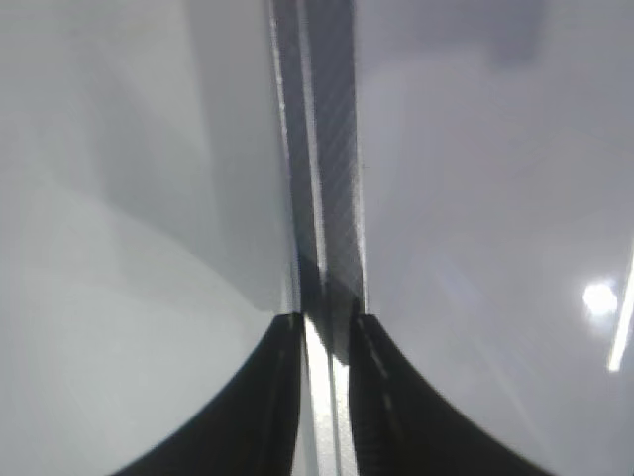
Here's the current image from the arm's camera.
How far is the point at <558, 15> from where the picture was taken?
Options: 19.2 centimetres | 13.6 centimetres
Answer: 13.6 centimetres
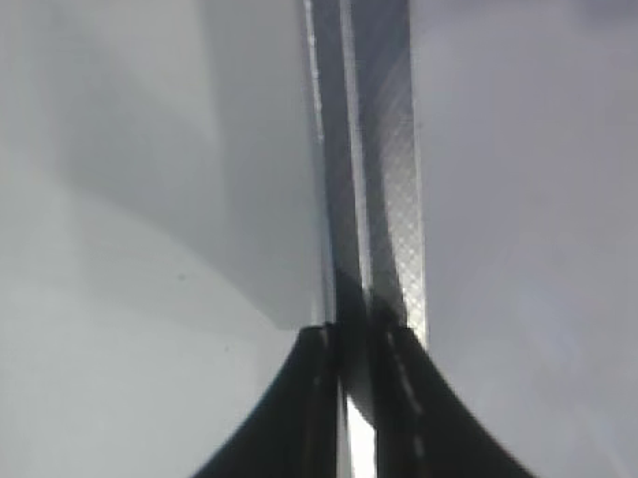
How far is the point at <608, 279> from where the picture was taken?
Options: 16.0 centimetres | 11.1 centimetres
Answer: 16.0 centimetres
